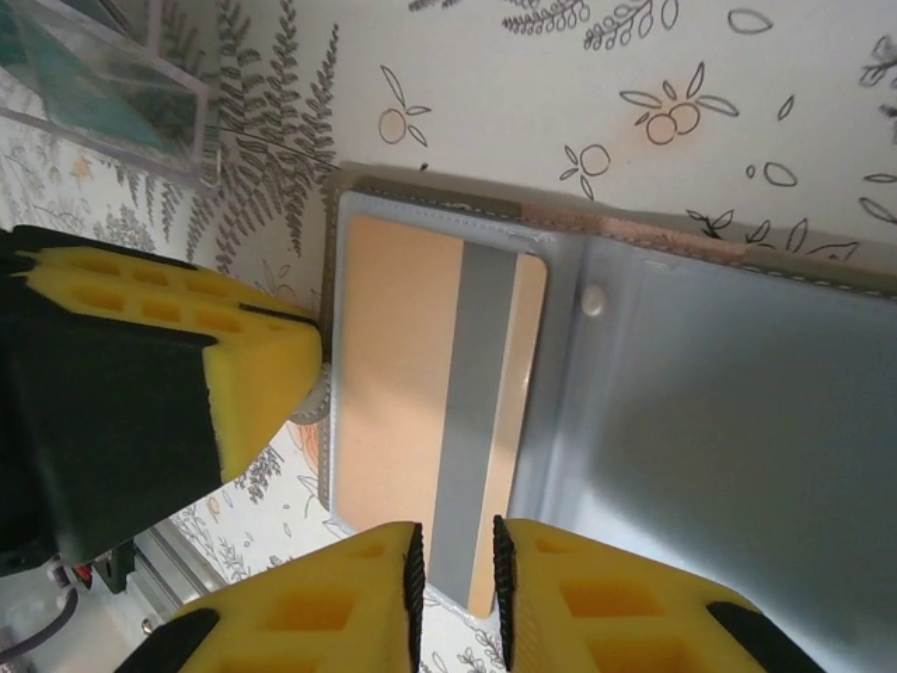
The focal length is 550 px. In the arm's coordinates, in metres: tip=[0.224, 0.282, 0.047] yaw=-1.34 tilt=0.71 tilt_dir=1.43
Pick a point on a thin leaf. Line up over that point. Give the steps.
Thin leaf: at (387, 73)
Going straight down, the gripper lands at: (540, 484)
Error right in the picture ~ -0.044 m
Error up in the picture ~ 0.088 m
Picture right, in the arm's axes = (cos(yaw), sin(yaw)) = (cos(-1.34), sin(-1.34)) = (0.229, -0.973)
Picture up, in the arm's axes = (-sin(yaw), cos(yaw)) = (0.973, 0.229)
Move = error right * picture right + error up * picture up = -0.044 * (0.229, -0.973) + 0.088 * (0.973, 0.229) = (0.076, 0.063) m
Goal = tip + move = (0.224, 0.282) + (0.076, 0.063) = (0.300, 0.345) m
Distance to move = sqrt(0.076**2 + 0.063**2) = 0.099 m
Lined up to begin with (within 0.02 m)? 0.099 >= 0.02, so no
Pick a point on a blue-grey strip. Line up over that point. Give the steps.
Blue-grey strip: at (487, 267)
Going straight down, the gripper lands at: (540, 484)
Error right in the picture ~ -0.011 m
Error up in the picture ~ 0.045 m
Picture right, in the arm's axes = (cos(yaw), sin(yaw)) = (cos(-1.34), sin(-1.34)) = (0.229, -0.973)
Picture up, in the arm's axes = (-sin(yaw), cos(yaw)) = (0.973, 0.229)
Move = error right * picture right + error up * picture up = -0.011 * (0.229, -0.973) + 0.045 * (0.973, 0.229) = (0.041, 0.021) m
Goal = tip + move = (0.224, 0.282) + (0.041, 0.021) = (0.265, 0.303) m
Distance to move = sqrt(0.041**2 + 0.021**2) = 0.046 m
Lined up to begin with (within 0.02 m)? 0.046 >= 0.02, so no
